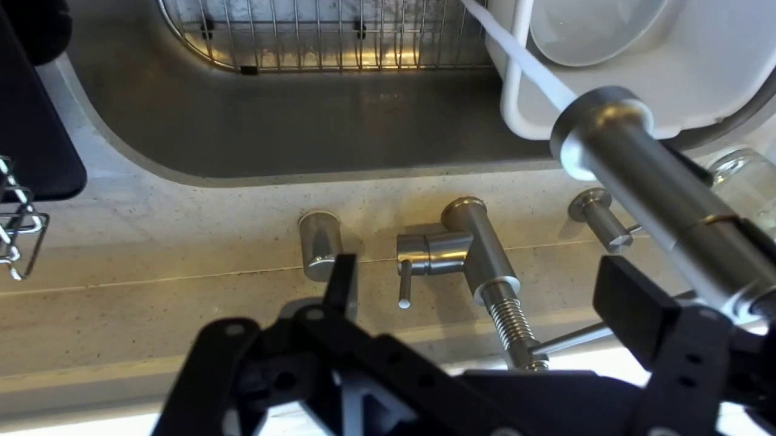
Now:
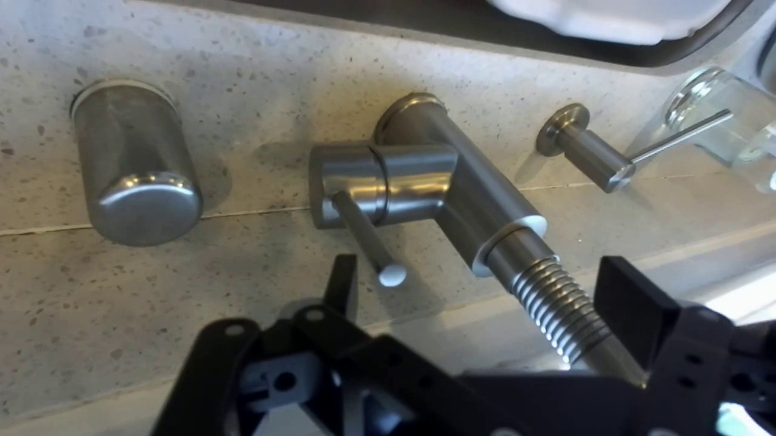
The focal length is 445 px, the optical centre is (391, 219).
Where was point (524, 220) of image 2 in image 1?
[502, 278]
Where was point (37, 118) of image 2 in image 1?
[287, 226]
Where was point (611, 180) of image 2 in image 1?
[611, 244]
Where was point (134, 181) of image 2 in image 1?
[319, 258]
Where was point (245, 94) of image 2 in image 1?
[368, 209]
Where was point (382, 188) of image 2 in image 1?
[426, 256]
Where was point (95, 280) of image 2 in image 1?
[305, 293]
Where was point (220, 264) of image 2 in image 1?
[358, 288]
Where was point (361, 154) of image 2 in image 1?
[417, 240]
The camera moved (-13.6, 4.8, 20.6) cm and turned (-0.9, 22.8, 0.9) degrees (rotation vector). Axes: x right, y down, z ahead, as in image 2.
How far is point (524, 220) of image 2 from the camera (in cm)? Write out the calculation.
In image 1: (502, 278)
Lens distortion: small
Corrected for the turn = (502, 278) rotated by (0.9, -22.8, -0.9) degrees = (323, 269)
Shift in x = 323 - 524 = -201 px
Pixels from centre = 323 - 391 = -68 px
Depth = (focal length * move right - pixels from centre * move ahead) / shift = (445 * (-13.6) - (-68) * 20.6) / (-201) = (-6052 - (-1400.8)) / (-201) = -4651.2 / (-201) = 23.1 cm
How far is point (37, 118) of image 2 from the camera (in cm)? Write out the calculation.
In image 1: (287, 226)
Lens distortion: small
Corrected for the turn = (287, 226) rotated by (0.9, -22.8, -0.9) degrees = (68, 223)
Shift in y = 223 - 118 = 105 px
Pixels from centre = 223 - 219 = 4 px
Depth = (focal length * move down - pixels from centre * move ahead) / shift = (445 * 4.8 - 4 * 20.6) / 105 = (2136 - 82.4) / 105 = 2053.6 / 105 = 19.6 cm
